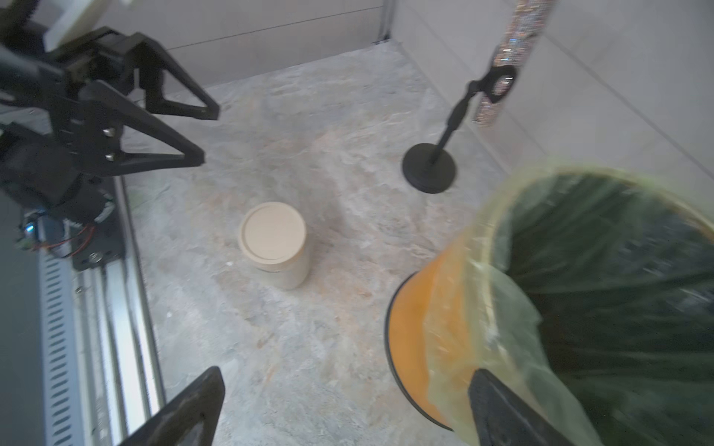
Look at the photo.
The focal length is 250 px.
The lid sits 24.3cm from the gripper's fingertips.
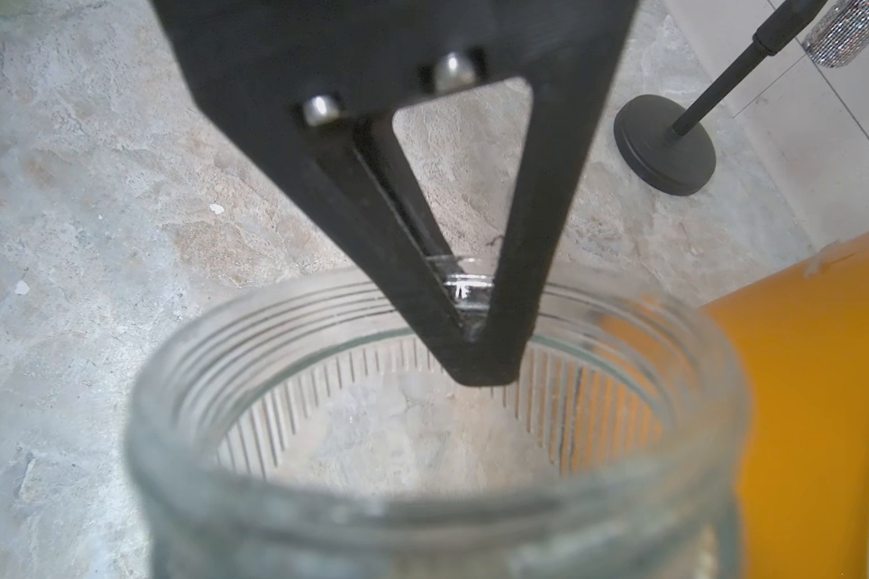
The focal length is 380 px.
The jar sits 4.3cm from the gripper's fingertips.
